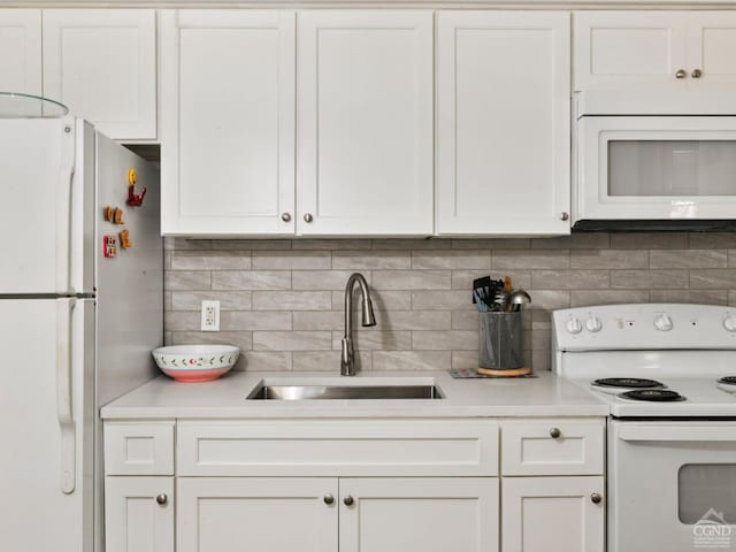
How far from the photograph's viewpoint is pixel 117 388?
6.15ft

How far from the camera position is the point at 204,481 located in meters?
1.75

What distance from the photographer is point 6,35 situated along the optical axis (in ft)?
6.66

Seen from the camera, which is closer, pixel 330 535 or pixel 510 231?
pixel 330 535

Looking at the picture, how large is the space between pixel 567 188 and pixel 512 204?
0.20 metres

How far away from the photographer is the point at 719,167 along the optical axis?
2.05 metres

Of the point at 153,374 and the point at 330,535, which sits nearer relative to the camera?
the point at 330,535

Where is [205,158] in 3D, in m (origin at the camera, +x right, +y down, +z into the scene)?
(-0.55, -0.40, 2.04)

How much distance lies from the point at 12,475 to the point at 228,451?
58cm

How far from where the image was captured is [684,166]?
2051mm

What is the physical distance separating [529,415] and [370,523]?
56cm

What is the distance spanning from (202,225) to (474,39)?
3.70 ft

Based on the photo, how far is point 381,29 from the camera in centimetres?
205

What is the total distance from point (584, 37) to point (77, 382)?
195 cm

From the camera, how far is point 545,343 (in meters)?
2.39

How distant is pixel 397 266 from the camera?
2383 mm

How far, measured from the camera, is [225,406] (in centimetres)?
177

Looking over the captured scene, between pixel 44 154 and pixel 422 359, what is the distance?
1482 mm

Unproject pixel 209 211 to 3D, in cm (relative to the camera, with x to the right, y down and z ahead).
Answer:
(-54, -22, 205)

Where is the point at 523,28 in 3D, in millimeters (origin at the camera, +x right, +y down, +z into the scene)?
(536, -852, 2064)
